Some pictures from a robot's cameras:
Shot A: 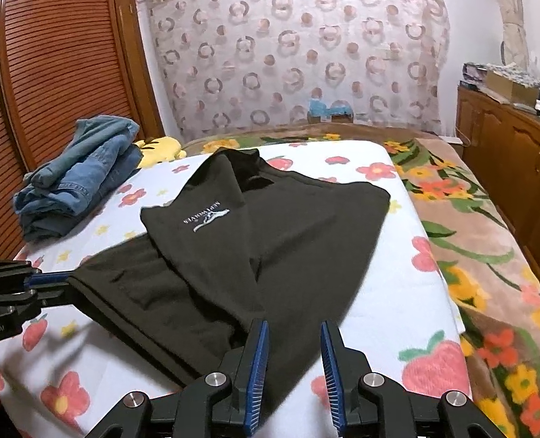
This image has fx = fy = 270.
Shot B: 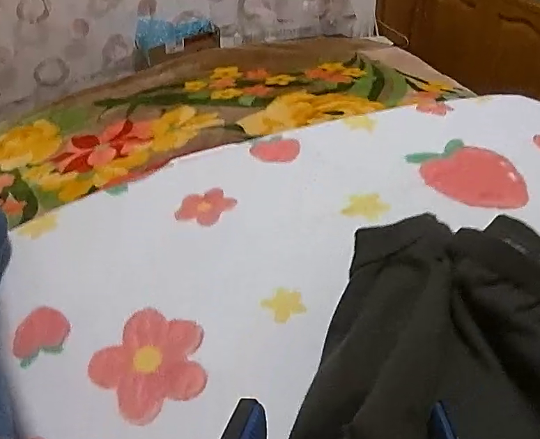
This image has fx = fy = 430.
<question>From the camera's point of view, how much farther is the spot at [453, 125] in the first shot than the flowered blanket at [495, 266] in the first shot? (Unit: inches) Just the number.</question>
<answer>52.3</answer>
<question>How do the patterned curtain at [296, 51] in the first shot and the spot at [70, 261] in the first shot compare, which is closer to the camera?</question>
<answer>spot at [70, 261] in the first shot</answer>
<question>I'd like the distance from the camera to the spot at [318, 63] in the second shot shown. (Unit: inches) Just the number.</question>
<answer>45.8</answer>
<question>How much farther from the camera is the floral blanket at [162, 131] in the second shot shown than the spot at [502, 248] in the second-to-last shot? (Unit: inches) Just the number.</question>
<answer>17.0</answer>
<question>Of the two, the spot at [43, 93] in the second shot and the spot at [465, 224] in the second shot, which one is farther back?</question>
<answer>spot at [43, 93] in the second shot</answer>
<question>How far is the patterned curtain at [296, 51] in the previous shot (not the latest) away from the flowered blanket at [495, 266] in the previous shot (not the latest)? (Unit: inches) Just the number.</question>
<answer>75.5</answer>
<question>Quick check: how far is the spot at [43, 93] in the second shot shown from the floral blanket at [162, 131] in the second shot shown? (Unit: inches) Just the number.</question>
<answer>43.6</answer>
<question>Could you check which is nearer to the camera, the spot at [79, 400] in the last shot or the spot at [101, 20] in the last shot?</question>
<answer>spot at [79, 400] in the last shot</answer>
